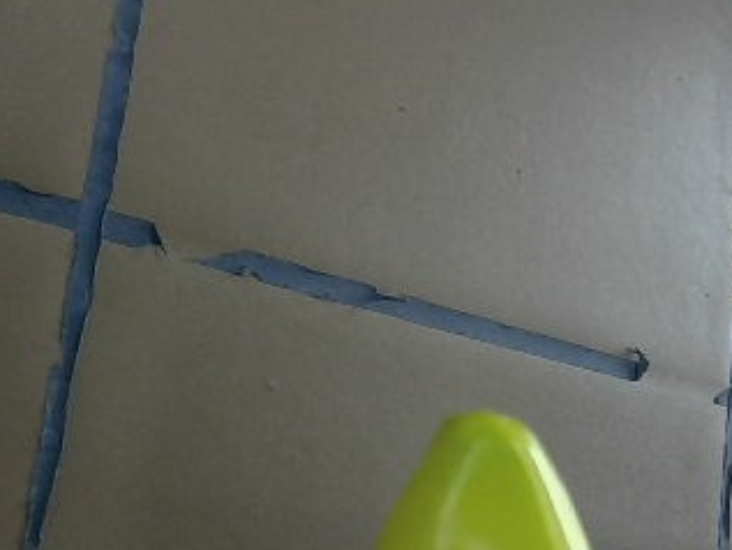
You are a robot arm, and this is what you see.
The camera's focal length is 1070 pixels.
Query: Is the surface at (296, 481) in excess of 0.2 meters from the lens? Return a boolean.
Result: true
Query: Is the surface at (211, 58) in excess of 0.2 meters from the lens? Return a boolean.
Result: true
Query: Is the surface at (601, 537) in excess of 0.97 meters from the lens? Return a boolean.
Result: false
